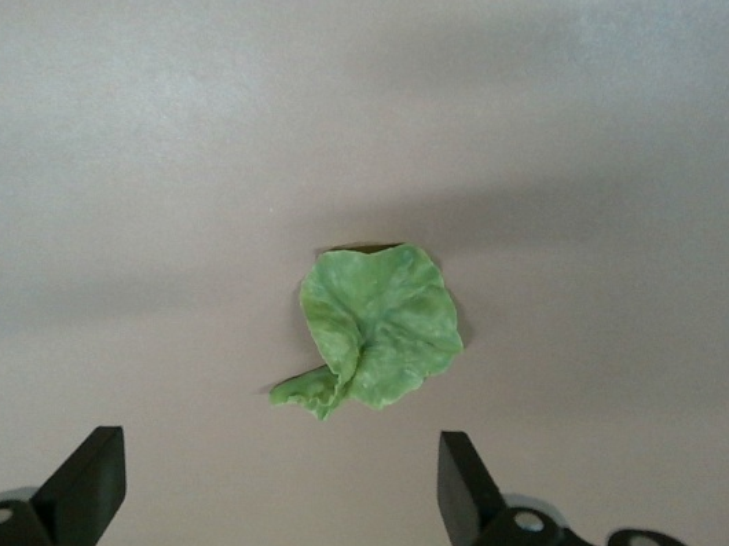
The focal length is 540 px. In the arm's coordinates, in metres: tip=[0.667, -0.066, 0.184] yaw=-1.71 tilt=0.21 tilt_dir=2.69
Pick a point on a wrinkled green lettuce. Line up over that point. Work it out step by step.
Wrinkled green lettuce: at (377, 308)
Where the gripper would land: (318, 271)
Gap right in the picture ≈ 0.038 m
Gap up in the picture ≈ -0.023 m
Picture right, in the arm's axes = (cos(yaw), sin(yaw)) = (cos(-1.71), sin(-1.71)) = (-0.139, -0.990)
Picture up, in the arm's axes = (-sin(yaw), cos(yaw)) = (0.990, -0.139)
Move = gap right * picture right + gap up * picture up = 0.038 * (-0.139, -0.990) + (-0.023) * (0.990, -0.139) = (-0.028, -0.034) m
Target = tip + move = (0.667, -0.066) + (-0.028, -0.034) = (0.639, -0.100) m
Length of the move = sqrt((-0.028)^2 + (-0.034)^2) = 0.044 m
Already lined up (within 0.02 m)? 0.044 >= 0.02, so no
